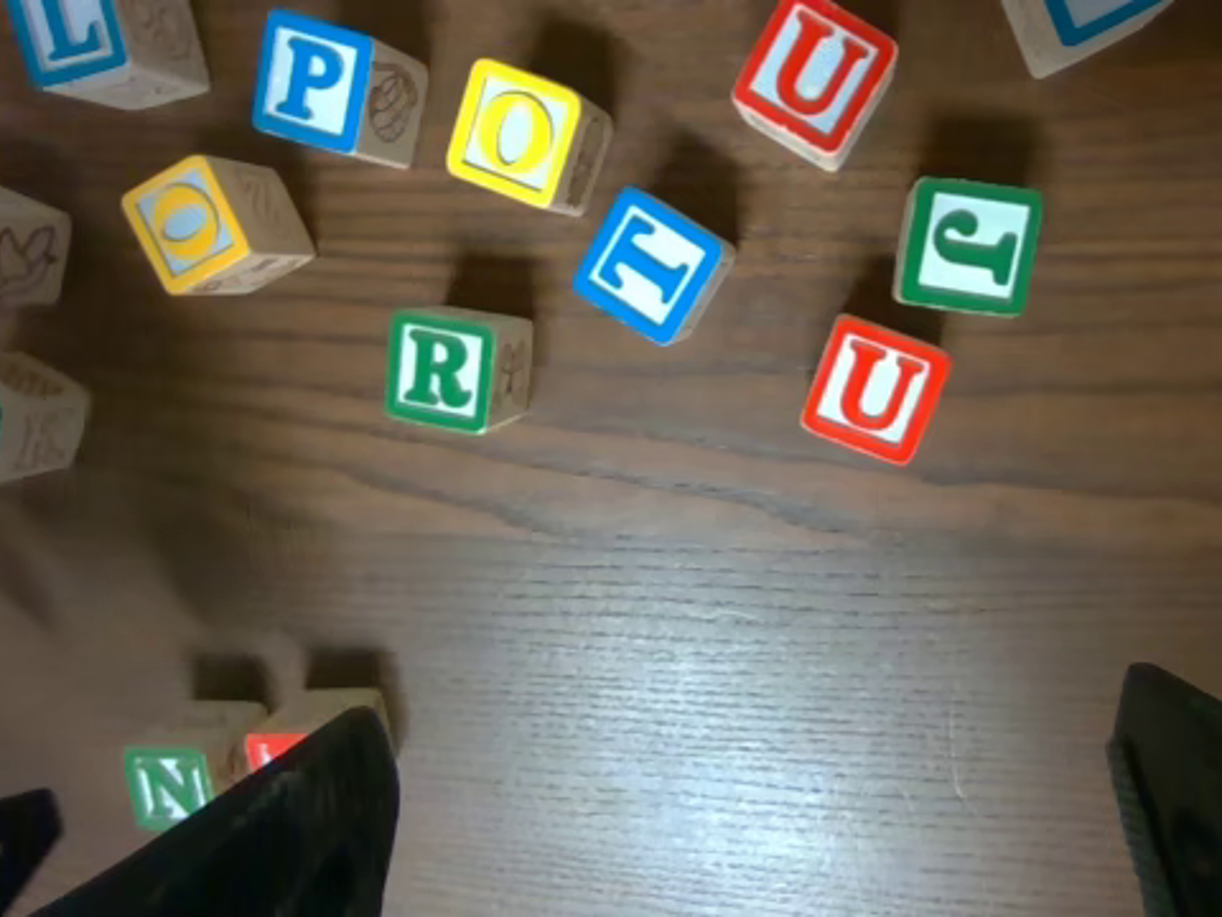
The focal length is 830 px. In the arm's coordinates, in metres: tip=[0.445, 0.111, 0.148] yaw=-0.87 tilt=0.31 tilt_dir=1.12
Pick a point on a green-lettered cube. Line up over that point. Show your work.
Green-lettered cube: pixel (971, 233)
Where the gripper would land: (797, 494)
Gap right in the image ≈ 0.042 m
Gap up in the image ≈ 0.072 m
Image right, in the arm's axes = (cos(yaw), sin(yaw)) = (cos(-0.87), sin(-0.87)) = (0.645, -0.764)
Image up, in the arm's axes = (-sin(yaw), cos(yaw)) = (0.764, 0.645)
Move = gap right · image right + gap up · image up = 0.042 · (0.645, -0.764) + 0.072 · (0.764, 0.645) = (0.082, 0.014) m
Target = tip + move = (0.445, 0.111) + (0.082, 0.014) = (0.527, 0.125) m
Distance to move = √(0.082² + 0.014²) = 0.083 m
Lined up to begin with (within 0.02 m)? 0.083 ≥ 0.02, so no
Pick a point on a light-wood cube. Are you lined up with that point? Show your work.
Light-wood cube: pixel (3, 406)
Where the gripper would land: (797, 494)
Gap right in the image ≈ -0.236 m
Gap up in the image ≈ 0.026 m
Image right, in the arm's axes = (cos(yaw), sin(yaw)) = (cos(-0.87), sin(-0.87)) = (0.645, -0.764)
Image up, in the arm's axes = (-sin(yaw), cos(yaw)) = (0.764, 0.645)
Move = gap right · image right + gap up · image up = -0.236 · (0.645, -0.764) + 0.026 · (0.764, 0.645) = (-0.132, 0.197) m
Target = tip + move = (0.445, 0.111) + (-0.132, 0.197) = (0.313, 0.308) m
Distance to move = √((-0.132)² + 0.197²) = 0.237 m
Lined up (within 0.02 m)? 0.237 ≥ 0.02, so no
